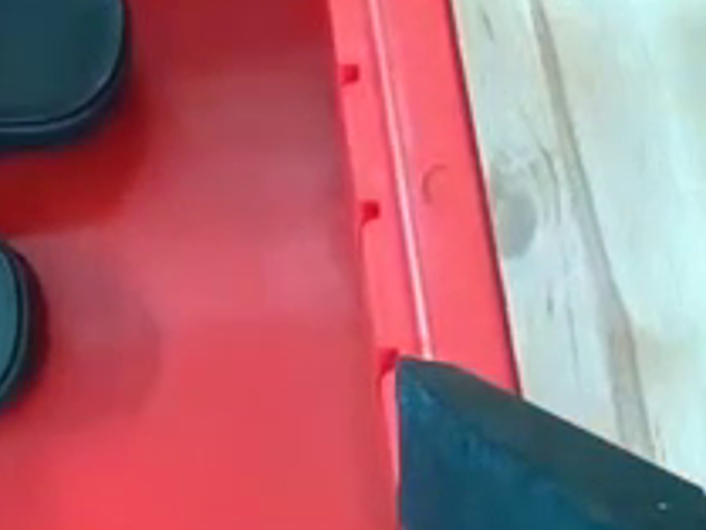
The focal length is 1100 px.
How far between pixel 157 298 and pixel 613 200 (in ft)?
0.57

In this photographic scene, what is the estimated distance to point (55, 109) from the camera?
0.41 m

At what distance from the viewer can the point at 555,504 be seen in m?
0.08

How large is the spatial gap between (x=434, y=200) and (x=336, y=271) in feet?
0.70

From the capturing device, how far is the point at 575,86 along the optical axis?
0.45m

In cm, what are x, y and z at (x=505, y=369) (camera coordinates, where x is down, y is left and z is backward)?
(1.9, -2.6, -21.3)

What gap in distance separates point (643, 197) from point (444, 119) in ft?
0.75

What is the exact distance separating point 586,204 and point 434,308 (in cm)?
23.5

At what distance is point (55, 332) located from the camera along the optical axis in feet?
1.40

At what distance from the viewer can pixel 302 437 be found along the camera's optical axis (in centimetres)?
41.5

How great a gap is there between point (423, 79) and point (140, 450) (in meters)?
0.23

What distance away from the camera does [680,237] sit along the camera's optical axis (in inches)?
17.07

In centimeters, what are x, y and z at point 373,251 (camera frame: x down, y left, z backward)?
(-0.3, -0.3, -22.6)

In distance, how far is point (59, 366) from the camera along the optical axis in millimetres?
423

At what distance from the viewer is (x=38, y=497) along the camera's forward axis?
1.346ft

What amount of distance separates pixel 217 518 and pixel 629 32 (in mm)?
244

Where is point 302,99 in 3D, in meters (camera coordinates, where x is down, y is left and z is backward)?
(-0.067, 0.021, -0.450)

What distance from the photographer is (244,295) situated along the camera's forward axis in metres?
0.43
